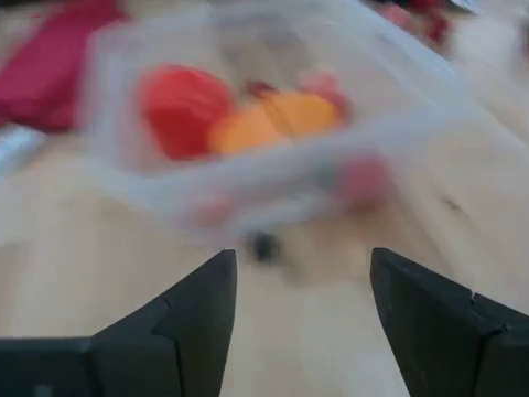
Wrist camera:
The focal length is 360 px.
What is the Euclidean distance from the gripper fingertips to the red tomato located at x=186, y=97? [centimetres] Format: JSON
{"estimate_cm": 13.4}
